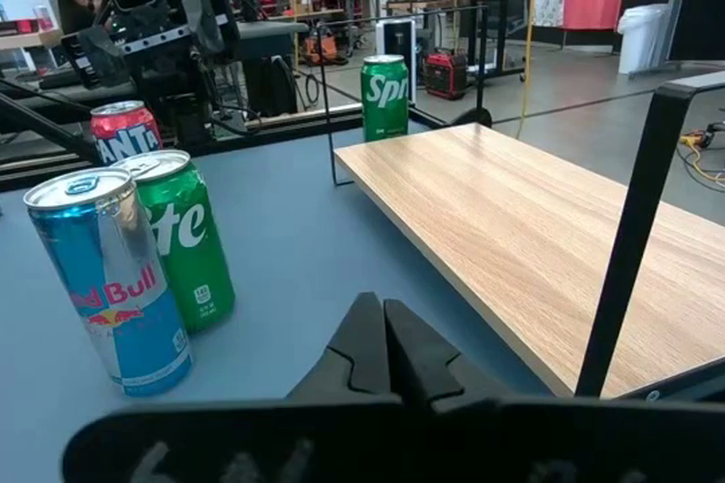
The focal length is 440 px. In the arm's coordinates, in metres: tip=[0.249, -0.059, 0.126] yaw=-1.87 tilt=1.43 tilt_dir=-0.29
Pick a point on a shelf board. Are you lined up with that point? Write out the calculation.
Shelf board: at (539, 242)
Where the gripper would land, going straight down: below the picture
Gap right in the picture ≈ 0.108 m
Gap up in the picture ≈ 0.159 m
Picture right, in the arm's axes = (cos(yaw), sin(yaw)) = (cos(-1.87), sin(-1.87)) = (-0.295, -0.956)
Picture up, in the arm's axes = (-sin(yaw), cos(yaw)) = (0.956, -0.295)
Move = gap right * picture right + gap up * picture up = 0.108 * (-0.295, -0.956) + 0.159 * (0.956, -0.295) = (0.120, -0.150) m
New position = tip + move = (0.249, -0.059) + (0.120, -0.150) = (0.369, -0.209) m
Length of the move = sqrt(0.120^2 + (-0.150)^2) = 0.192 m
Lined up (within 0.02 m)? 0.192 >= 0.02, so no
